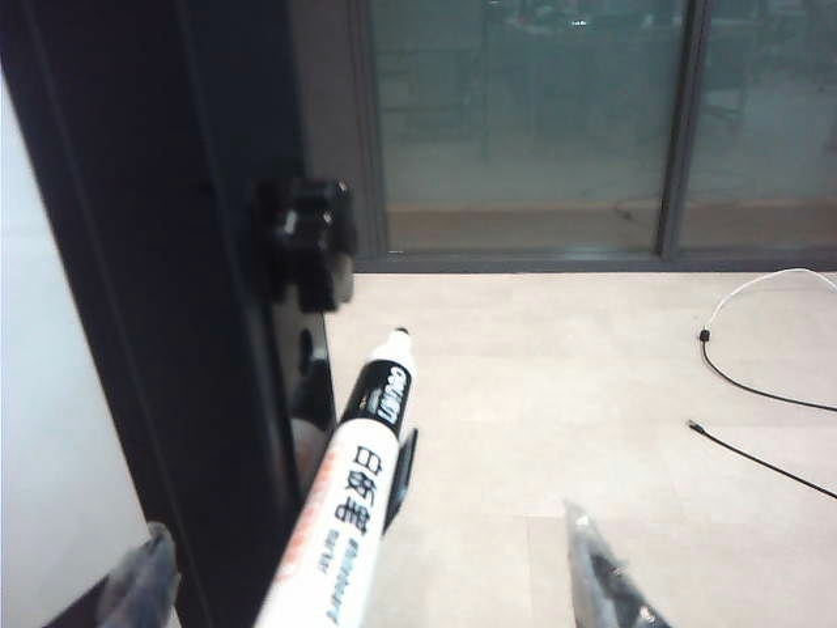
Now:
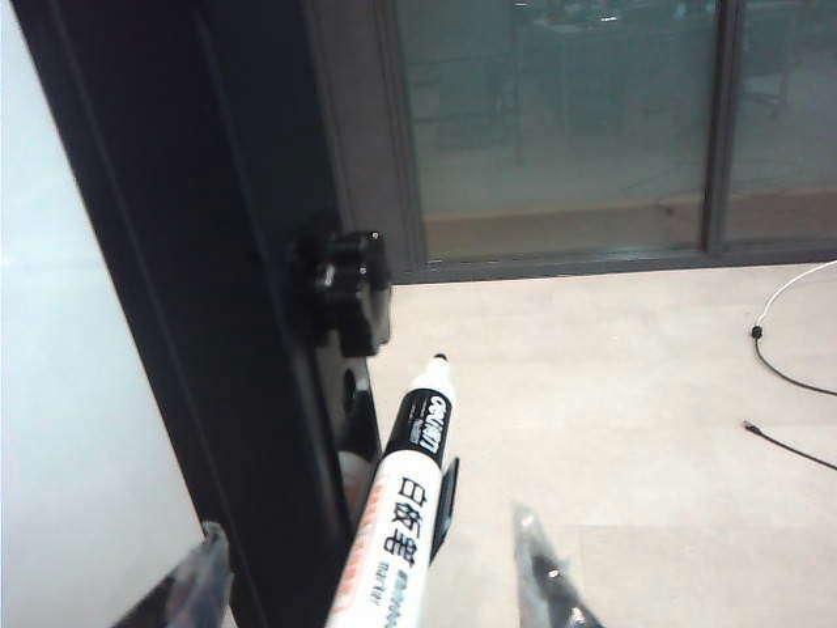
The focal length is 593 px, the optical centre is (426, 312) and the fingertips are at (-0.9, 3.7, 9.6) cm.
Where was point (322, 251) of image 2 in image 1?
[284, 198]
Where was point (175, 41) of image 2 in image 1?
out of view
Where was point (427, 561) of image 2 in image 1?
[380, 531]
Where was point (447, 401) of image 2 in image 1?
[408, 373]
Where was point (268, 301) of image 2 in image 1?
[222, 244]
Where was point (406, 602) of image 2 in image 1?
[355, 571]
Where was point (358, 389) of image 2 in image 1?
[315, 356]
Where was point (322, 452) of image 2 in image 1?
[273, 415]
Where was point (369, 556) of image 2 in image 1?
[318, 524]
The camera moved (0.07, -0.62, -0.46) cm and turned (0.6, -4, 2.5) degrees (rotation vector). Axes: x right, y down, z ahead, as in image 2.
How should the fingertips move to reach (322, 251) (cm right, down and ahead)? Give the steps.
Same point in image 1: (284, 198)
Lens distortion: small
With the camera's turn undone = (284, 198) rotated by (-0.6, 4, -2.5) degrees = (323, 211)
Shift in y = 211 - 251 = -40 px
Pixels from centre = 211 - 312 = -101 px
Depth = (focal length · move down - pixels from centre · move ahead) / shift = (593 · (-0.62) - (-101) · (-0.46)) / (-40) = (-367.66 - 46.46) / (-40) = -414.12 / (-40) = 10.4 cm
Right of the camera = (x - centre x) · depth / focal length = (322 - 426) · 10.4 / 593 = -1.8 cm
Down from the camera = (y - centre y) · depth / focal length = (251 - 312) · 10.4 / 593 = -1.1 cm
From the fingertips = (right, down, depth) - fingertips = (-1.8, -1.1, 10.4) - (-0.9, 3.7, 9.6) = (-0.9, -4.8, 0.8) cm
Is that point where the fingertips would close? no
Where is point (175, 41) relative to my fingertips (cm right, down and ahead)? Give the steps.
Same point in image 1: out of view, so can't triangulate
Estimated depth ≈ 7.7 cm
Right of the camera = (x - centre x) · depth / focal length = (175 - 426) · 7.7 / 593 = -3.3 cm
Down from the camera = (y - centre y) · depth / focal length = (41 - 312) · 7.7 / 593 = -3.5 cm
From the fingertips = (right, down, depth) - fingertips = (-3.3, -3.5, 7.7) - (-0.9, 3.7, 9.6) = (-2.4, -7.2, -1.9) cm
Is that point where the fingertips would close? no
